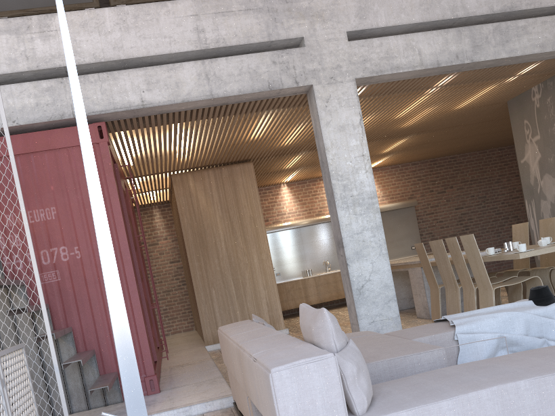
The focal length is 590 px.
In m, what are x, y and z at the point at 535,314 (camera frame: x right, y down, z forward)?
(2.22, 0.91, 5.01)

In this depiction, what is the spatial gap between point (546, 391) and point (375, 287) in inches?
161

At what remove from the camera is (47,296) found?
21.2 feet

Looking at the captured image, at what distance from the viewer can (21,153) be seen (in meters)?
6.60

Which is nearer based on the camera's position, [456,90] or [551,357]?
[551,357]

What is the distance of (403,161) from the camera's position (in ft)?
50.2

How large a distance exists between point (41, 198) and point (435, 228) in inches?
447

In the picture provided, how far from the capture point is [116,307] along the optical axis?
2.79m

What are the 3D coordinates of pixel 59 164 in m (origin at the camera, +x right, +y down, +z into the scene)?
(-2.40, -0.47, 6.67)

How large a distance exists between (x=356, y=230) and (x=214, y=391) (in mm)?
2530

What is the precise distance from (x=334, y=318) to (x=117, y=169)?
212 inches

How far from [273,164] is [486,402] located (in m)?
9.47

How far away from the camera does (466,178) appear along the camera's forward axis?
1605 centimetres

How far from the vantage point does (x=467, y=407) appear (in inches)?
111

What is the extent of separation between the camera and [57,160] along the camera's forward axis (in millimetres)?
6675

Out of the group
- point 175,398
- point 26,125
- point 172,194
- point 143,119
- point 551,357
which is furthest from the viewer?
point 172,194

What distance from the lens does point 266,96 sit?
7.29 metres

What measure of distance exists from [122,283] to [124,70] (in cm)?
235

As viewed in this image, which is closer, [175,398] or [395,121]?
[175,398]

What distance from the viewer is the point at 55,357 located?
5341 mm

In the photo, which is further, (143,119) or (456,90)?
(456,90)

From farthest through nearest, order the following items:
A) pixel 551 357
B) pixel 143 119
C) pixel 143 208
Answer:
1. pixel 143 208
2. pixel 143 119
3. pixel 551 357

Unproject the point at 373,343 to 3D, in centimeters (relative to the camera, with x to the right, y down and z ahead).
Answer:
(80, 113, 487)
